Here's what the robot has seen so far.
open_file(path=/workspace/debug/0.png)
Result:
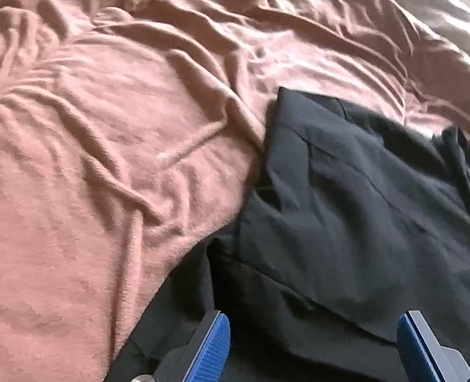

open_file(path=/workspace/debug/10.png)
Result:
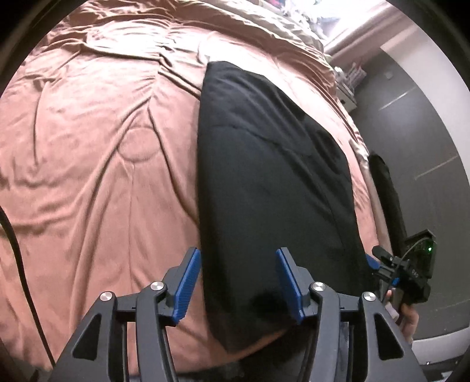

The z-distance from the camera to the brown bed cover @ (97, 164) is 15 centimeters.
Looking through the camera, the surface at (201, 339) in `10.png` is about 14 centimeters away.
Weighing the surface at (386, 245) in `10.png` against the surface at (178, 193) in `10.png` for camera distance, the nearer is the surface at (178, 193) in `10.png`.
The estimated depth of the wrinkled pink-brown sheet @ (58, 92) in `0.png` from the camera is 26 centimeters.
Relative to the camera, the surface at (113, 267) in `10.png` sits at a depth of 13 centimeters.
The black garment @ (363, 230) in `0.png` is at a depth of 24 centimeters.
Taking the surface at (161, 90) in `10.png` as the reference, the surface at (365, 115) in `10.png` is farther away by 101 centimeters.
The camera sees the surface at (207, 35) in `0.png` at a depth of 37 centimeters.
